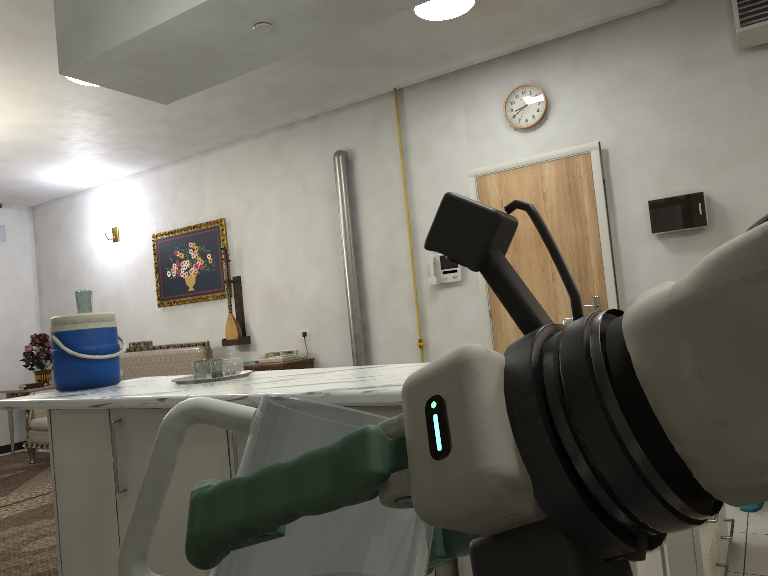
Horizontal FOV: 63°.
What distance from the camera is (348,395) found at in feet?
5.341

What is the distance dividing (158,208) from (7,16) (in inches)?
122.17

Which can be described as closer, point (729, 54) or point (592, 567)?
point (592, 567)

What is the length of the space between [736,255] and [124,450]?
232.6 cm

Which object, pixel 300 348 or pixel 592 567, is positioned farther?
pixel 300 348

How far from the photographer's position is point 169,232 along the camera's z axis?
6.074 metres

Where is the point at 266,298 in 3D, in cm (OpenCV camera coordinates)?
(-103.5, 9.2, 546.6)

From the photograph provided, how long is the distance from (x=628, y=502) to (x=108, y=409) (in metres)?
2.337

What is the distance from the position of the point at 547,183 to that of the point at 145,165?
4030 millimetres

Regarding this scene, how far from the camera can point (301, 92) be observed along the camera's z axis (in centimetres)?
461.4

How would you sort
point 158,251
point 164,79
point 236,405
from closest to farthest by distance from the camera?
point 236,405, point 164,79, point 158,251

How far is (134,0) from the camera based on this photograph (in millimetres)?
2545

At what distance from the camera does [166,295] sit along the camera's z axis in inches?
240.55

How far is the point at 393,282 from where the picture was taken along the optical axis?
4.783 m

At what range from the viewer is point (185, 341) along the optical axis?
602.0 cm

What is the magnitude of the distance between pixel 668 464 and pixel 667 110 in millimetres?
4118

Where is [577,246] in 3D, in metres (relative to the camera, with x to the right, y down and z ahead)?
(1.246, -0.267, 3.996)

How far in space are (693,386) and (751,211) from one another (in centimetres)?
397.6

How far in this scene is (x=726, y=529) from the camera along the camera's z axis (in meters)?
2.573

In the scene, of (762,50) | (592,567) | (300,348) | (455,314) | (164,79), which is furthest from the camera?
(300,348)

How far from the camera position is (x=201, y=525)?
221 millimetres

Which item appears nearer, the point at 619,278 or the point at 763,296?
the point at 763,296

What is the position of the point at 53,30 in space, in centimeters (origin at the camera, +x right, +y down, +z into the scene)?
(-178.8, -139.3, 335.8)
